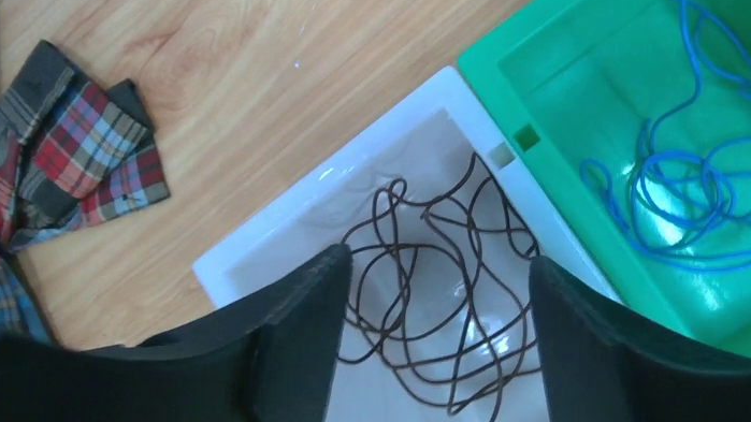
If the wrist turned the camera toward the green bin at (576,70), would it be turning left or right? right
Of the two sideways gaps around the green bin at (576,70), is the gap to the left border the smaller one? no
